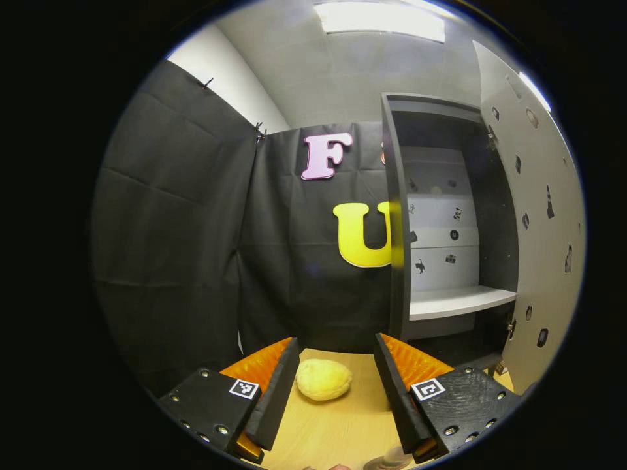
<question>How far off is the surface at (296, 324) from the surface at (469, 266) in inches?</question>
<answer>31 in.</answer>
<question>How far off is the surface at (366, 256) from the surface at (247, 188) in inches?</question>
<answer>30 in.</answer>
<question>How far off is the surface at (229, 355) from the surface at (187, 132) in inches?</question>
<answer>48 in.</answer>
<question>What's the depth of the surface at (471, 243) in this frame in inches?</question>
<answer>24 in.</answer>
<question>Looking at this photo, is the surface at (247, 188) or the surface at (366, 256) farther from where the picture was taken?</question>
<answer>The surface at (247, 188).</answer>
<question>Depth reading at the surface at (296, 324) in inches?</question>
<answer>34 in.</answer>
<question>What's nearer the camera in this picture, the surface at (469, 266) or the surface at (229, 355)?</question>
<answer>The surface at (469, 266).</answer>
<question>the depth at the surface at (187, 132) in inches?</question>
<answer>28 in.</answer>
